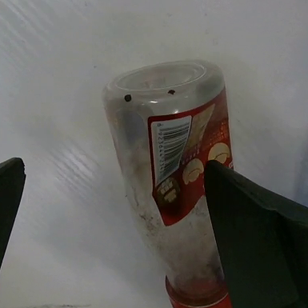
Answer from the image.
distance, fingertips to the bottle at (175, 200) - 3.3 cm
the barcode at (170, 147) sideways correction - right by 2.5 cm
